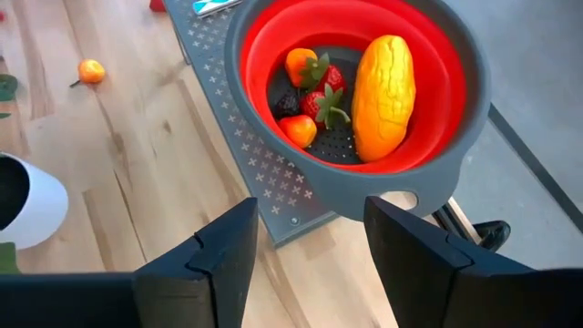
Quick check: how far is the point at <352, 143> from the point at <43, 69>? No need to be exact. Answer in a sentence. -> The actual distance between the point at <352, 143> and the point at <43, 69> is close to 47cm.
Kindly provide the distance between the point at <566, 250> and the point at <398, 93>. No need to be exact. Answer in a sentence. -> The estimated distance from the point at <398, 93> to the point at <566, 250> is 160cm.
How far into the scene is the point at <432, 276>, counting from the camera? No need to be exact. Answer in a sentence. -> The distance between the lens and the point at <432, 276> is 7cm.
Estimate depth: the point at <389, 293>. No need to be exact. Answer in a sentence. -> By my estimate, the point at <389, 293> is 9cm from the camera.
